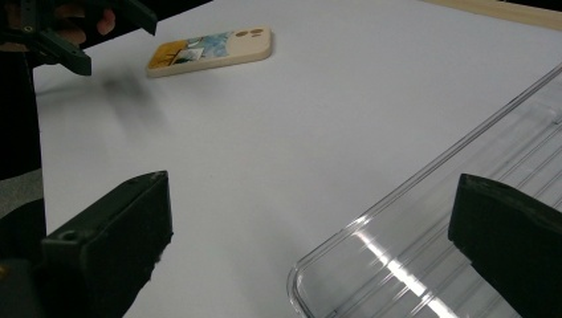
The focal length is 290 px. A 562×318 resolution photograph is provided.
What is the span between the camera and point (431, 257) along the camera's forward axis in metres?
0.166

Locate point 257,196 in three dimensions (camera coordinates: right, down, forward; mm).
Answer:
(-17, 29, 219)

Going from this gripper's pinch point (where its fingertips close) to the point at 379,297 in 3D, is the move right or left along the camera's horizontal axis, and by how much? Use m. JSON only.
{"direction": "right", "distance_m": 0.046}

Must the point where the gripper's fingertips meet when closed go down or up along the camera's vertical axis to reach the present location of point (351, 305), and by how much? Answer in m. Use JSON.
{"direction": "down", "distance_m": 0.074}

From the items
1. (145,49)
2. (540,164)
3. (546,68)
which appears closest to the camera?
(540,164)

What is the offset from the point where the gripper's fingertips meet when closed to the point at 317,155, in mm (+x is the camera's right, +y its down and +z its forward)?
(21, -9, 121)

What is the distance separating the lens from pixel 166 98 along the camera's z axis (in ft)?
1.105

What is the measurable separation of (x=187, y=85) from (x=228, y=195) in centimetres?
18.3

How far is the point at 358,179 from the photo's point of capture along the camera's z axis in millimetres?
211

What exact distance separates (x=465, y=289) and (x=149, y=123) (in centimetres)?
30.7

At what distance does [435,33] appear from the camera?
31.6 cm

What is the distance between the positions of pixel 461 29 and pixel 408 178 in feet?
0.707

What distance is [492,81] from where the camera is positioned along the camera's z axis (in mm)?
251

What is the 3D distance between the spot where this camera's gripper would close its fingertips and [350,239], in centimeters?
9.1

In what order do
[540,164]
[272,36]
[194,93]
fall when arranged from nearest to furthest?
[540,164]
[194,93]
[272,36]

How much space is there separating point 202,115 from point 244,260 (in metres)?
0.169

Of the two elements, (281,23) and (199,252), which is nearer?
(199,252)

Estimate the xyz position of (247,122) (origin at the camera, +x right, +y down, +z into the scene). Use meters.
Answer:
(-0.032, -0.035, 0.278)

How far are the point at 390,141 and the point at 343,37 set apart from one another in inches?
7.02

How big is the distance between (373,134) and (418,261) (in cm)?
10.7

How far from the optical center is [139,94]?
0.355 meters

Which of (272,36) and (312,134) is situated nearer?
(312,134)

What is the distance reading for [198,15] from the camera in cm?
49.7

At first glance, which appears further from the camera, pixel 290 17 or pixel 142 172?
pixel 290 17

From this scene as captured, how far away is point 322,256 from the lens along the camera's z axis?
17.9 centimetres

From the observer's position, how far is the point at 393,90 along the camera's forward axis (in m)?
0.268

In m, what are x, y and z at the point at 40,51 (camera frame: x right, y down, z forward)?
(-0.210, -0.094, 0.250)
